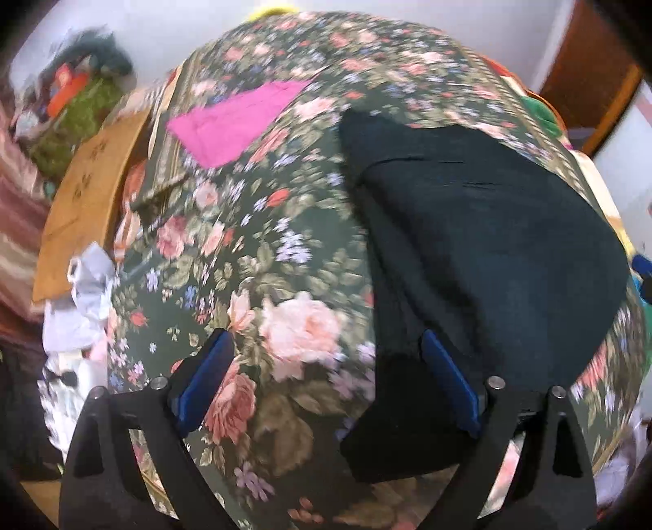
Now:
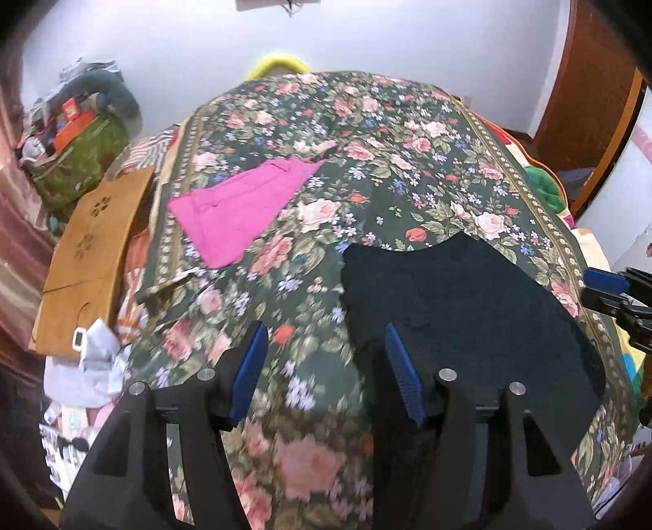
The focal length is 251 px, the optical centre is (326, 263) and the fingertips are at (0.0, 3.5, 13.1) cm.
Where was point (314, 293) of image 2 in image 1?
[310, 161]
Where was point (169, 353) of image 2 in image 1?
[162, 252]
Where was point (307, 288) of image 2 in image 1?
[303, 158]
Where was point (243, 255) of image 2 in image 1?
[241, 155]
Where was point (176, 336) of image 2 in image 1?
[169, 234]
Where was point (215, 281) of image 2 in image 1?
[212, 177]
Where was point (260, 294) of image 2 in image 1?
[256, 175]
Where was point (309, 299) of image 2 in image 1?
[305, 166]
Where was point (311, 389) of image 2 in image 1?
[305, 241]
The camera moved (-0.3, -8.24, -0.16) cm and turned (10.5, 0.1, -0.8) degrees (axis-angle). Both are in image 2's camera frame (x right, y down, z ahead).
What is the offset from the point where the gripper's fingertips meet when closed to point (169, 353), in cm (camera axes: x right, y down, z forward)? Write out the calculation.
Same point in image 1: (162, 252)
Lens distortion: too large to triangulate
Depth ≈ 25.6 cm
Right of the camera ≈ -19.8 cm
Down from the camera ≈ 11.3 cm
Offset = (right, down, depth) - fingertips = (-19.8, 11.3, 25.6) - (0.0, 3.5, 13.1) = (-19.8, 7.8, 12.5) cm
Between the fingers? no
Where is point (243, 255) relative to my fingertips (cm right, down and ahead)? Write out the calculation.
Same point in image 1: (241, 155)
Lens distortion: too large to triangulate
Depth ≈ 33.6 cm
Right of the camera ≈ -11.5 cm
Down from the camera ≈ -1.1 cm
Offset = (right, down, depth) - fingertips = (-11.5, -1.1, 33.6) - (0.0, 3.5, 13.1) = (-11.5, -4.6, 20.5) cm
Between the fingers? no
